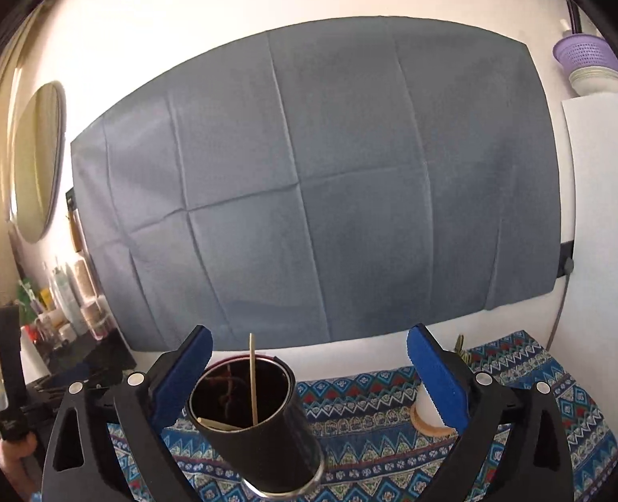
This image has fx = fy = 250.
Prompt: The black cylindrical holder at pixel (x=263, y=436) vs the patterned tablecloth at pixel (x=367, y=456), which is nearer the lens?
Response: Closer: the black cylindrical holder

Prompt: Distance from the black cylindrical holder at pixel (x=263, y=436) to the patterned tablecloth at pixel (x=367, y=456)?
Response: Estimated: 6.9 inches.

Prompt: Taking depth into account, what's the distance between the spot at (x=388, y=134) and the spot at (x=335, y=168)?
Response: Close to 4.1 inches.

Prompt: Could you check which is nearer to the camera, the spot at (x=383, y=420) or the spot at (x=229, y=307)?
Response: The spot at (x=383, y=420), by the look of it.

Prompt: For this image, is the camera closer to the spot at (x=388, y=134) or not, when compared with the spot at (x=400, y=419)? (Y/N)
Response: N.

Prompt: What distance is the spot at (x=275, y=219) from the camera at?
Response: The spot at (x=275, y=219) sits about 15.8 inches away.

Prompt: How far from the camera would you say the spot at (x=298, y=201) is?
Response: I'd say 15.3 inches.

Prompt: Distance from the spot at (x=400, y=419) to the spot at (x=383, y=420)?
Response: 1.0 inches or so.

